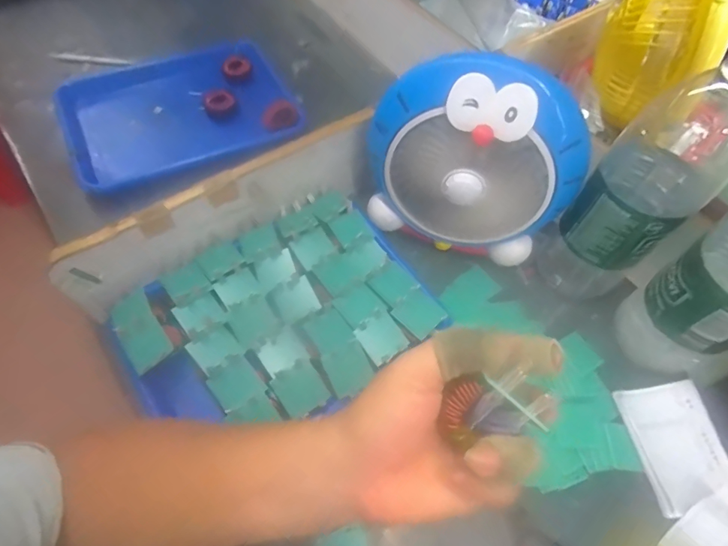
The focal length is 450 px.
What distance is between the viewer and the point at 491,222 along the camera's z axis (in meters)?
0.532

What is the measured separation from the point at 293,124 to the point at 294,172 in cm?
19.3

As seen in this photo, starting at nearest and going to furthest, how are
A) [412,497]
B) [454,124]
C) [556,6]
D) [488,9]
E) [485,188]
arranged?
[412,497], [454,124], [485,188], [488,9], [556,6]

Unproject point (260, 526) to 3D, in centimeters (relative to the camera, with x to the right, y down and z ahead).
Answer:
(-6.3, 15.5, 27.5)

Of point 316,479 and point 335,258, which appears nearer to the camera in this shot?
point 316,479

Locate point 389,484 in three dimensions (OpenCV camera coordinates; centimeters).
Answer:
(1.4, 11.4, 24.3)

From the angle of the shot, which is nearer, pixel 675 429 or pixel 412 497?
pixel 412 497

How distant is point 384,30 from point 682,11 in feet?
1.499

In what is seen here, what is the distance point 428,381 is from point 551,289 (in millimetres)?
418

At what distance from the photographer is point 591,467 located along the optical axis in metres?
0.473

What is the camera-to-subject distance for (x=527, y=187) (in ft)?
1.574

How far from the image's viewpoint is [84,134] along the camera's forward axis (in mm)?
660

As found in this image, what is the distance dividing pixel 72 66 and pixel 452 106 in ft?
2.288

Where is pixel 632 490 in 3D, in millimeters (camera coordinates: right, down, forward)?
(280, 227, 469)

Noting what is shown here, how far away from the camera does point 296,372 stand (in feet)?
1.511

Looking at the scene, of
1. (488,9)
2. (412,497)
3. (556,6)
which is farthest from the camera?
(556,6)

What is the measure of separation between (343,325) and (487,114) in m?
0.262

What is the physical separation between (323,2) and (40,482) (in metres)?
0.864

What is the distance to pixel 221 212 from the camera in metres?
0.512

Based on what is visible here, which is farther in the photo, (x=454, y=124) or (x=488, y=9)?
(x=488, y=9)

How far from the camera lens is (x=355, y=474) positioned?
0.244 metres

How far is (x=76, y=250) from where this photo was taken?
17.20 inches

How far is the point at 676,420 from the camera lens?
1.654 ft
